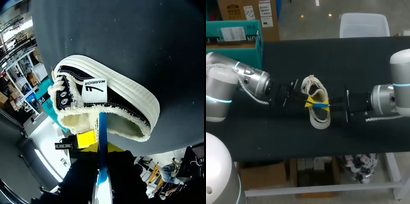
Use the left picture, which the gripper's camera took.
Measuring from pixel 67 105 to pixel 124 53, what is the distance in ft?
0.333

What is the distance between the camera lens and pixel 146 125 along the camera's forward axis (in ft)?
0.311

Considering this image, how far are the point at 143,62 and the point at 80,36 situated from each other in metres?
0.122

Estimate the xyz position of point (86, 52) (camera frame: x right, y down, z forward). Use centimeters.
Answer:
(-3.0, -9.5, 15.2)

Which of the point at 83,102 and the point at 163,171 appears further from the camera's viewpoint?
the point at 163,171

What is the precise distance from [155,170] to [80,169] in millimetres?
3125

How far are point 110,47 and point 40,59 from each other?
1771mm

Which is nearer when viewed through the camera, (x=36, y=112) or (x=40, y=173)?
(x=40, y=173)

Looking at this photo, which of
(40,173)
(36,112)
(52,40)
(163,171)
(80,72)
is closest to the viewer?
(80,72)

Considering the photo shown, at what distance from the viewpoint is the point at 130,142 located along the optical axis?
0.265 metres

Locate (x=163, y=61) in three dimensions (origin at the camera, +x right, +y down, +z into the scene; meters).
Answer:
(0.068, -0.046, 0.074)

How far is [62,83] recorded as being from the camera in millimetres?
149

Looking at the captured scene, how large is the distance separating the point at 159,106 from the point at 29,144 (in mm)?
3803

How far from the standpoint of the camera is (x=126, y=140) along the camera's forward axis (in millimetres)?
273

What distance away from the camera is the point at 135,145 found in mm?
255

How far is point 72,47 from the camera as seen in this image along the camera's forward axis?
16.7cm

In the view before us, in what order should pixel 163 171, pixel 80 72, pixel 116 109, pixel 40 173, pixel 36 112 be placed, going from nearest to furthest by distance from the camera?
pixel 116 109 → pixel 80 72 → pixel 163 171 → pixel 40 173 → pixel 36 112

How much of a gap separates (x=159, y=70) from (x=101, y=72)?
3.17 inches

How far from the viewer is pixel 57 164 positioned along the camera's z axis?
2242 millimetres

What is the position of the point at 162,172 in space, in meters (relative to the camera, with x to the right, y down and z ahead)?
(1.219, 1.347, 1.024)

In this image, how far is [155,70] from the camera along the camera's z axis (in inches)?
3.51

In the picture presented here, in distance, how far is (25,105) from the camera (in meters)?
2.278
